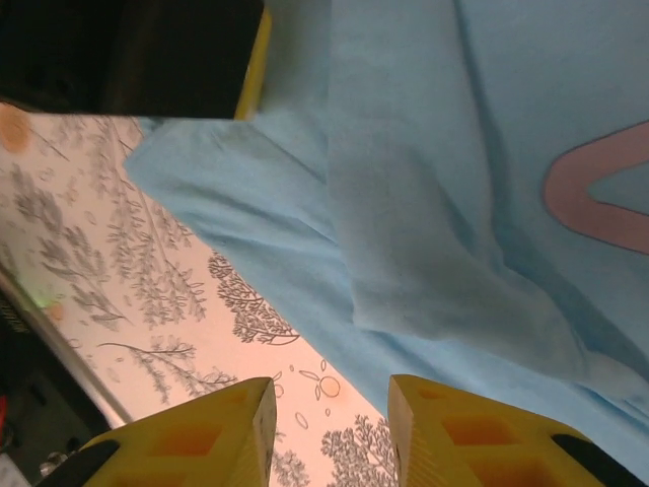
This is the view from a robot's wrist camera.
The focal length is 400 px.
Ranking the point at (473, 37) and the point at (193, 163) by depth, the farther comes out as the point at (193, 163).
Ranking the point at (332, 51) and the point at (122, 89) by depth, the farther comes out as the point at (332, 51).
Ranking the point at (504, 199) and the point at (39, 99) by depth, the farther comes out as the point at (504, 199).
The distance from the camera to the point at (10, 111) comes out to twenty-two centimetres.
